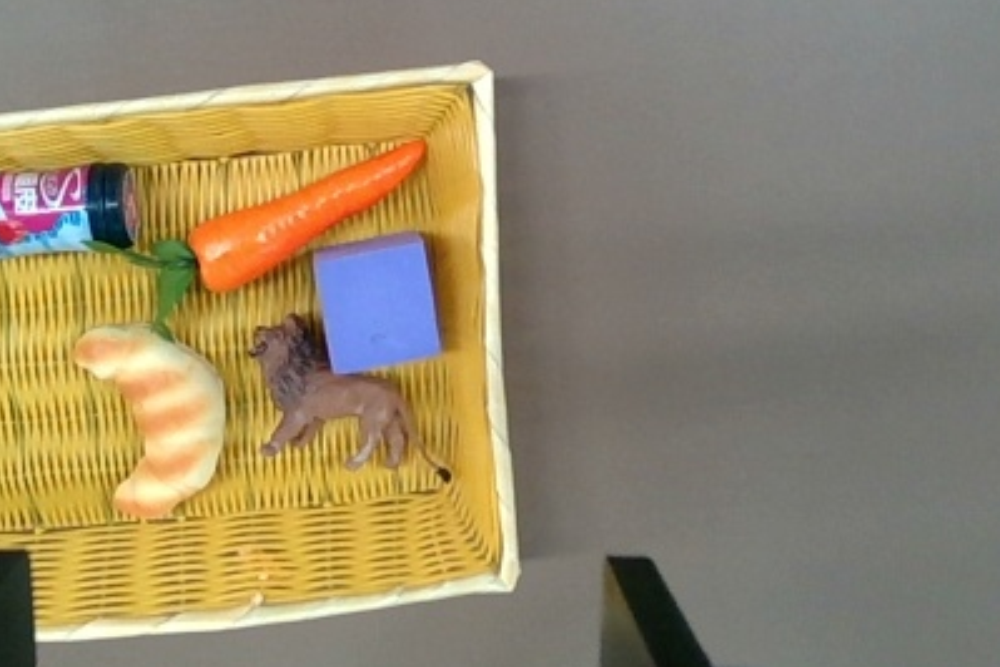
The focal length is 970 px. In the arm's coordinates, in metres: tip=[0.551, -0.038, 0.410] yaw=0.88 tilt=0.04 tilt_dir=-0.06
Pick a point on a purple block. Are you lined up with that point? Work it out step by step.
Purple block: at (379, 304)
Spot straight below the gripper: (351, 227)
Error right in the image: about 0.014 m
Error up in the image: about -0.035 m
Image right, in the arm's axes = (cos(yaw), sin(yaw)) = (cos(0.88), sin(0.88)) = (0.637, 0.771)
Image up, in the arm's axes = (-sin(yaw), cos(yaw)) = (-0.771, 0.637)
Move = error right * image right + error up * image up = 0.014 * (0.637, 0.771) + (-0.035) * (-0.771, 0.637) = (0.036, -0.012) m
New position = tip + move = (0.551, -0.038) + (0.036, -0.012) = (0.587, -0.050) m
Length of the move = sqrt(0.036^2 + (-0.012)^2) = 0.038 m
Lined up (within 0.02 m)? 0.038 >= 0.02, so no
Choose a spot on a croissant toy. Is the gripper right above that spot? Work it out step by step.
Croissant toy: at (154, 417)
Spot straight below the gripper: (351, 227)
Error right in the image: about -0.113 m
Error up in the image: about -0.101 m
Image right, in the arm's axes = (cos(yaw), sin(yaw)) = (cos(0.88), sin(0.88)) = (0.637, 0.771)
Image up, in the arm's axes = (-sin(yaw), cos(yaw)) = (-0.771, 0.637)
Move = error right * image right + error up * image up = -0.113 * (0.637, 0.771) + (-0.101) * (-0.771, 0.637) = (0.006, -0.151) m
New position = tip + move = (0.551, -0.038) + (0.006, -0.151) = (0.557, -0.189) m
Length of the move = sqrt(0.006^2 + (-0.151)^2) = 0.151 m
Lined up (within 0.02 m)? 0.151 >= 0.02, so no
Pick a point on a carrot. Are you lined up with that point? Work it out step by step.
Carrot: at (307, 216)
Spot straight below the gripper: (351, 227)
Error right in the image: about -0.025 m
Error up in the image: about 0.009 m
Image right, in the arm's axes = (cos(yaw), sin(yaw)) = (cos(0.88), sin(0.88)) = (0.637, 0.771)
Image up, in the arm's axes = (-sin(yaw), cos(yaw)) = (-0.771, 0.637)
Move = error right * image right + error up * image up = -0.025 * (0.637, 0.771) + 0.009 * (-0.771, 0.637) = (-0.023, -0.014) m
New position = tip + move = (0.551, -0.038) + (-0.023, -0.014) = (0.528, -0.052) m
Length of the move = sqrt((-0.023)^2 + (-0.014)^2) = 0.027 m
Lined up (within 0.02 m)? 0.027 >= 0.02, so no
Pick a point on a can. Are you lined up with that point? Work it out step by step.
Can: at (48, 211)
Spot straight below the gripper: (351, 227)
Error right in the image: about -0.159 m
Error up in the image: about 0.018 m
Image right, in the arm's axes = (cos(yaw), sin(yaw)) = (cos(0.88), sin(0.88)) = (0.637, 0.771)
Image up, in the arm's axes = (-sin(yaw), cos(yaw)) = (-0.771, 0.637)
Move = error right * image right + error up * image up = -0.159 * (0.637, 0.771) + 0.018 * (-0.771, 0.637) = (-0.115, -0.111) m
New position = tip + move = (0.551, -0.038) + (-0.115, -0.111) = (0.436, -0.149) m
Length of the move = sqrt((-0.115)^2 + (-0.111)^2) = 0.160 m
Lined up (within 0.02 m)? 0.160 >= 0.02, so no
